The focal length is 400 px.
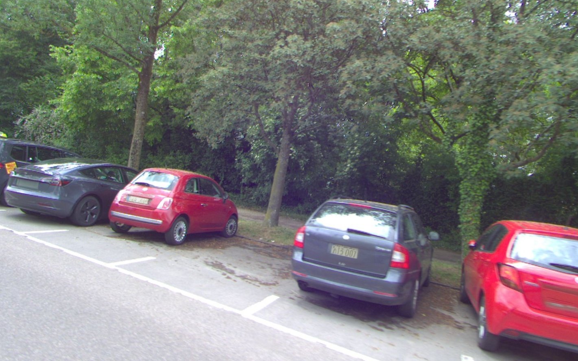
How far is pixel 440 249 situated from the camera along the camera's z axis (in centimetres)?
1283

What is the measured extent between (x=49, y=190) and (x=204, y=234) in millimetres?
3615

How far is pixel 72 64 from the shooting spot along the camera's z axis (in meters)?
23.5

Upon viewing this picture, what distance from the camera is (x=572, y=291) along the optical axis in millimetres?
4060

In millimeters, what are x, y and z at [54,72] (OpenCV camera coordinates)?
(-17680, -7848, 30545)

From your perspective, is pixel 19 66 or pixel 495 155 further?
pixel 19 66

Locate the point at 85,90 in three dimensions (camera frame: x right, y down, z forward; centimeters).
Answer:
(-994, -424, 1972)

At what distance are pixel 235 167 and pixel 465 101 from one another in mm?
13195

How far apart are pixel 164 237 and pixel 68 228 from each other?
193 cm

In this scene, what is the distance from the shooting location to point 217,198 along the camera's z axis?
9670 mm

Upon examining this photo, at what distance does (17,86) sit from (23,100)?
3.25 ft

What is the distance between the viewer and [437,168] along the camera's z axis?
48.4ft

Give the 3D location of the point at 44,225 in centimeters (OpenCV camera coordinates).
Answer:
(-500, 90, 831)

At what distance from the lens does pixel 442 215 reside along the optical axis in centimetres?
1435

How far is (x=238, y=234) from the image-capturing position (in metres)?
10.9

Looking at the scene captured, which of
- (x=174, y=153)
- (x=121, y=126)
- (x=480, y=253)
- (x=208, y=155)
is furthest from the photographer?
(x=121, y=126)

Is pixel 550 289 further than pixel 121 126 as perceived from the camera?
No

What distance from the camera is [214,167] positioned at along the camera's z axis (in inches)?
778

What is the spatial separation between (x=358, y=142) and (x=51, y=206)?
35.8ft

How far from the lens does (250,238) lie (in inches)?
416

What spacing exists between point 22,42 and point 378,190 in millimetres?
28180

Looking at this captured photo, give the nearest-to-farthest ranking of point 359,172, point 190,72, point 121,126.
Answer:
point 190,72 < point 359,172 < point 121,126

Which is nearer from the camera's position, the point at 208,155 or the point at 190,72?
the point at 190,72
